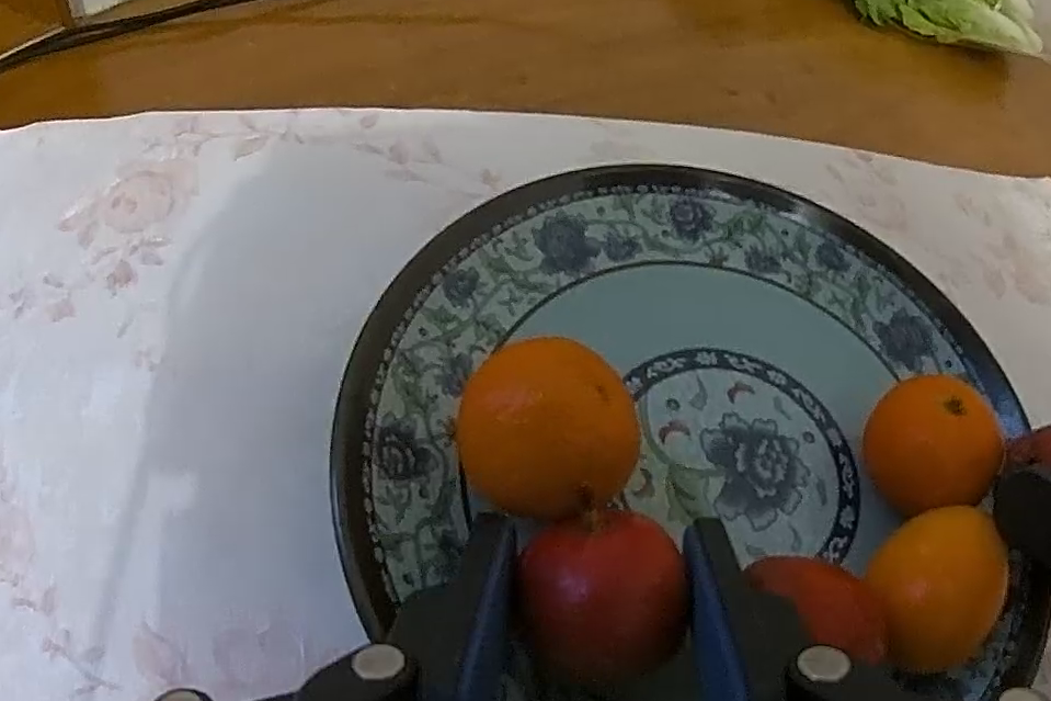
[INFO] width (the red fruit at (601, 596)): 28 mm
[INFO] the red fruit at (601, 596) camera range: 102 mm
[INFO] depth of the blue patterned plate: 180 mm
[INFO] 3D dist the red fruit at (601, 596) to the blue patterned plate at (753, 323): 101 mm
